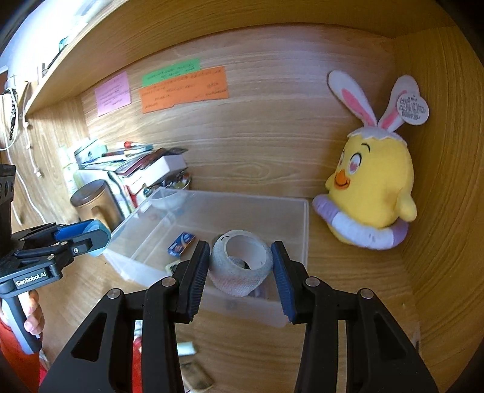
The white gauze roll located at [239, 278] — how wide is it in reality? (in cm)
3.7 centimetres

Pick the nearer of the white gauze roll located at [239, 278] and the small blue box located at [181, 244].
the white gauze roll

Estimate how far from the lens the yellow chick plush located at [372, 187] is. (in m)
0.184 metres

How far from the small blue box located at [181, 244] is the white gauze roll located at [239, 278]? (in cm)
21.7 centimetres

